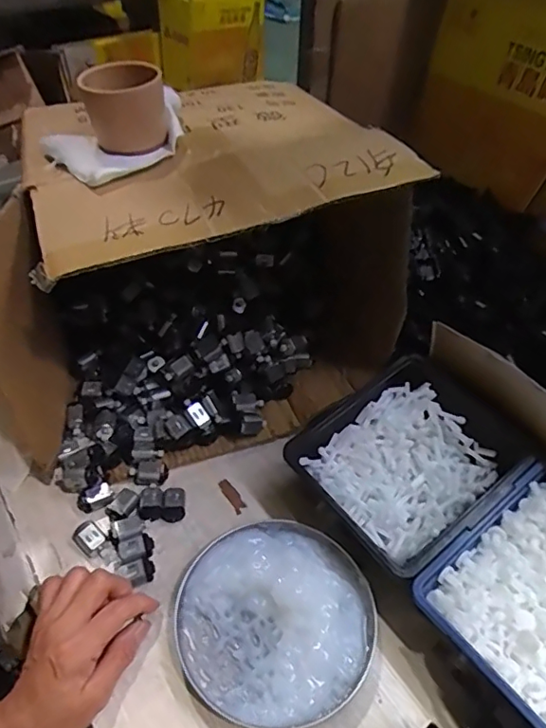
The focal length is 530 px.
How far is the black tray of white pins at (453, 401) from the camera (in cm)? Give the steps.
Edges: (345, 529), (482, 402)
Actual size ≈ 16.0 cm
Size in the image = √((482 − 345)² + (529 − 402)²) = 187 px
Depth = focal length × actual size ÷ size in the image = 530 × 16.0 ÷ 187 = 45.3 cm
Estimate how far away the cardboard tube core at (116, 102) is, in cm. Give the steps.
Edges: (122, 61), (122, 155)
Actual size ≈ 7.6 cm
Size in the image = 155 − 61 = 94 px
Depth = focal length × actual size ÷ size in the image = 530 × 7.6 ÷ 94 = 42.9 cm
